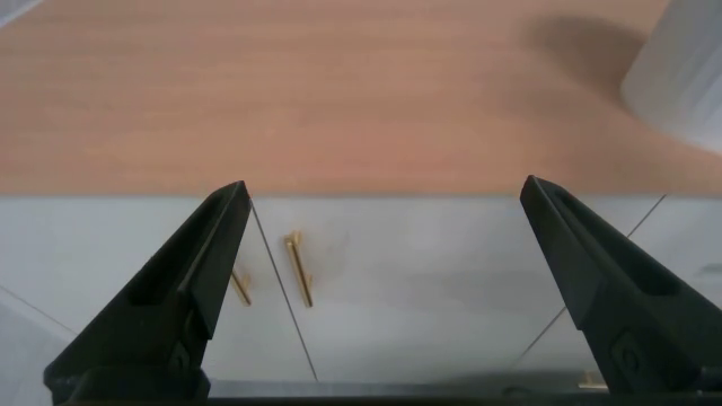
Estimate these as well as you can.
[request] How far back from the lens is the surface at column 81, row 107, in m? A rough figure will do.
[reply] 0.40 metres
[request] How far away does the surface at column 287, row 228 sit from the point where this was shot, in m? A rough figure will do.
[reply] 0.39 metres
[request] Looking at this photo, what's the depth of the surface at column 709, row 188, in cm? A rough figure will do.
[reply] 33 centimetres
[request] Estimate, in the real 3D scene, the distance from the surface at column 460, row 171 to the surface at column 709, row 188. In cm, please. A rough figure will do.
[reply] 23 centimetres
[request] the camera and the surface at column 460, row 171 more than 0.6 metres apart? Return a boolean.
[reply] false
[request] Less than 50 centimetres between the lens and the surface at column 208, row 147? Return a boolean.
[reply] true
